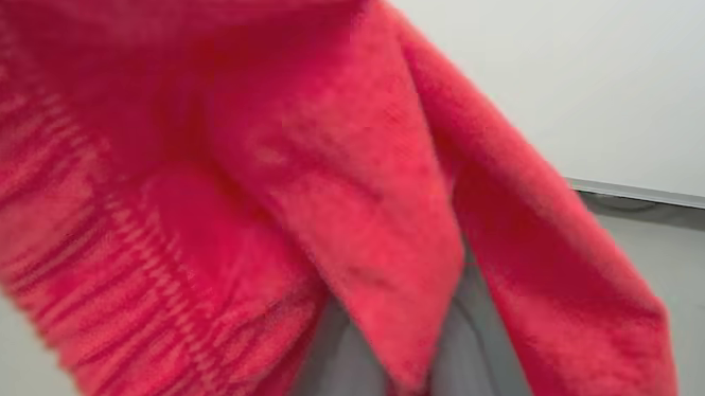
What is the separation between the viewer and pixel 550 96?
643mm

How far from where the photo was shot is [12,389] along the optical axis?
2.327ft

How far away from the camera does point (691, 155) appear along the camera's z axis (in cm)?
61.2

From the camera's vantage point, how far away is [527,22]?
594 mm

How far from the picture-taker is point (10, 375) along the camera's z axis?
728mm

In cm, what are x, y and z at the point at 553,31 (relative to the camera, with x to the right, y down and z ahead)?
(24.0, -20.0, 58.5)

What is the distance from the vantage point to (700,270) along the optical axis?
0.652 m

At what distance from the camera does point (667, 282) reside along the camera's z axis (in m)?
0.649

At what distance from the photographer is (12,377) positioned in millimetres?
724

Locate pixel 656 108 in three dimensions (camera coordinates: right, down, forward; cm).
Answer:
(37.4, -11.0, 59.2)

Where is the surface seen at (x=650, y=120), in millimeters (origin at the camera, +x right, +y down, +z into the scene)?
(373, -97, 605)

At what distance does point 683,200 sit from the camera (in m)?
0.660
